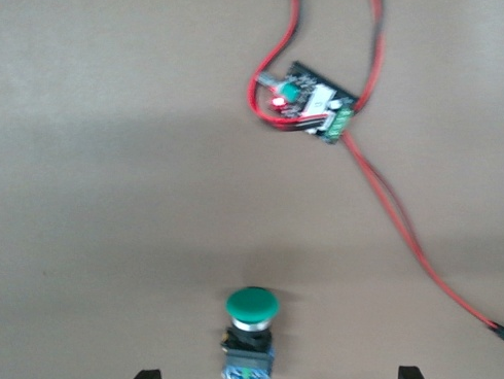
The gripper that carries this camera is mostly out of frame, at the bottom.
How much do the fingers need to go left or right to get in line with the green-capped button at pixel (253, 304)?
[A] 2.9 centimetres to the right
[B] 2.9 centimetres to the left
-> [B]
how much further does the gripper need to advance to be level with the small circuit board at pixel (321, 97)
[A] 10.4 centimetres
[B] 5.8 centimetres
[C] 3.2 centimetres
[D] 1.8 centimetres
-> [A]
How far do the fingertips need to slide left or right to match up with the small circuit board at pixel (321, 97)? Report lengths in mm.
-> 19 millimetres to the right
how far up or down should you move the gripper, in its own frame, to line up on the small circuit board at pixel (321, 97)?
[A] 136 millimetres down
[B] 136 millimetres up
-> [B]
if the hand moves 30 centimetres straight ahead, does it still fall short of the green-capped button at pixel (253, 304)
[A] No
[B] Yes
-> [A]
